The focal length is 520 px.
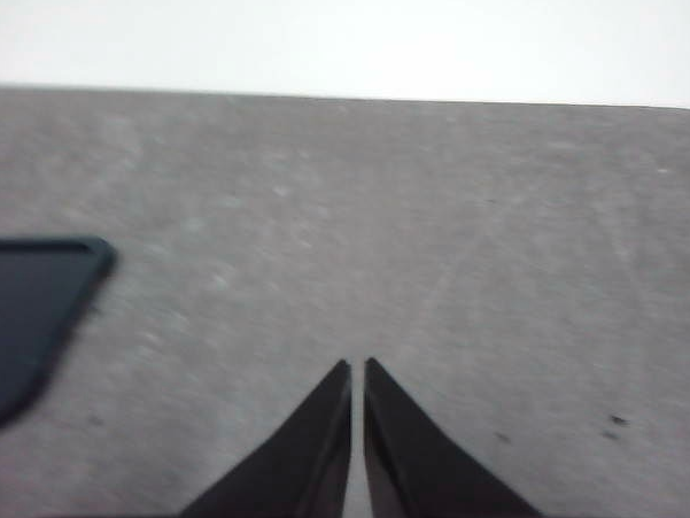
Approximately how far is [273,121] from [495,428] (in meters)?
0.454

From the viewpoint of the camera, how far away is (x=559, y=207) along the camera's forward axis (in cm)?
45.2

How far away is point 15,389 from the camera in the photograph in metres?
0.262

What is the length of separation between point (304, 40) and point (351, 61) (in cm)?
6.4

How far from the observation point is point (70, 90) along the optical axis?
670 mm

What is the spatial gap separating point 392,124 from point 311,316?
14.03 inches

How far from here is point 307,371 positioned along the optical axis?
0.936ft

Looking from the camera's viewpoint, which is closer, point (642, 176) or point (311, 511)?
point (311, 511)

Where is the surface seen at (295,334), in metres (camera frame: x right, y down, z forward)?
(-0.029, 0.045, 0.310)

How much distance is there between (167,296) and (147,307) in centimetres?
1.4

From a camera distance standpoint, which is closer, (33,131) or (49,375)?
(49,375)

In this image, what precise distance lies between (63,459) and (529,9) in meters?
0.664

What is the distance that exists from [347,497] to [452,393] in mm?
81

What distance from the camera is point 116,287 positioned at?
34.1cm

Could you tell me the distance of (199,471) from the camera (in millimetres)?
235

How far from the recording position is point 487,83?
0.683m

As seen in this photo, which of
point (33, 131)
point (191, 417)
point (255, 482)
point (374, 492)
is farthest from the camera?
point (33, 131)

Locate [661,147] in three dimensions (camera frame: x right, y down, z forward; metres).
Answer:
(0.357, -0.126, 0.578)

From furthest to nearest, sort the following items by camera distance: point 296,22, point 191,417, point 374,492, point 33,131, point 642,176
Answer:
point 296,22 > point 33,131 > point 642,176 > point 191,417 > point 374,492

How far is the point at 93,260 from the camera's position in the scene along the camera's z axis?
1.153 feet

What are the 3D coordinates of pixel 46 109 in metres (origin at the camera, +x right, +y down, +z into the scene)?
(-0.347, -0.174, 0.610)

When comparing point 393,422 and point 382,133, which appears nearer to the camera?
point 393,422

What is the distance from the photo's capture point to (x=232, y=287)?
0.345 meters
